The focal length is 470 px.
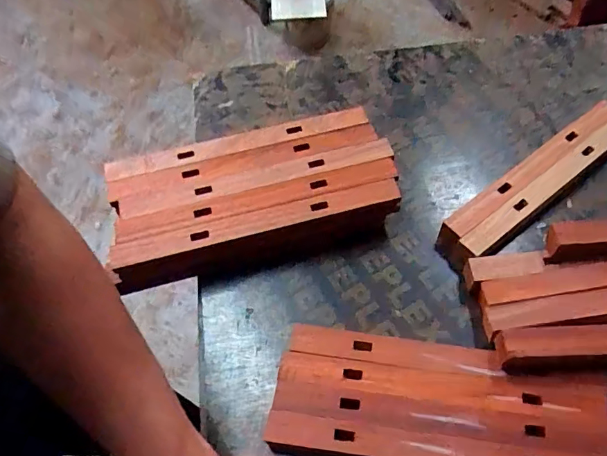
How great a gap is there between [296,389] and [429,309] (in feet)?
0.589

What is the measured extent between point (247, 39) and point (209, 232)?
150.7cm

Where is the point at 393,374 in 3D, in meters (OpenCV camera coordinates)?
(0.091, 0.148, 0.462)

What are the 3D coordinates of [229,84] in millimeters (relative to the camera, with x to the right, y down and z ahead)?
(-111, -217, 750)

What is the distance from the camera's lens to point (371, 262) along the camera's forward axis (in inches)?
22.42

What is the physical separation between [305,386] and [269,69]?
0.515 metres

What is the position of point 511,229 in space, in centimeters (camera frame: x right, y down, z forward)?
(25.4, 0.1, 55.8)

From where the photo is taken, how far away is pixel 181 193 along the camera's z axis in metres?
0.573

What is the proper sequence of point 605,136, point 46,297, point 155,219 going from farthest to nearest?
point 605,136 > point 155,219 > point 46,297

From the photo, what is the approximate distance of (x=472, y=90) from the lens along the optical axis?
0.726 m

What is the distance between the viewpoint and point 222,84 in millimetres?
743

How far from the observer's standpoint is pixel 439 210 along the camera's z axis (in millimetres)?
613

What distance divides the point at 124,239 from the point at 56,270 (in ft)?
0.770

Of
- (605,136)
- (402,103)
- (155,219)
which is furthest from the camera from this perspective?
(402,103)

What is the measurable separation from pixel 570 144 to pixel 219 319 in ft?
1.690

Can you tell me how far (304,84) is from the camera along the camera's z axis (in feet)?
2.488

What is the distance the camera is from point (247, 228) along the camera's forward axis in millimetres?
538

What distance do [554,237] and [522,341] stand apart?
137 mm

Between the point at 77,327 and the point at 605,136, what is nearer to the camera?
the point at 77,327

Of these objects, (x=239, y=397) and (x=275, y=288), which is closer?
(x=239, y=397)

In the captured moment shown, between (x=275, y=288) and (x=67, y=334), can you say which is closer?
(x=67, y=334)

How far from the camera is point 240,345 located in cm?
52.5

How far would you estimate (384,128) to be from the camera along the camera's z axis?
69.9 cm
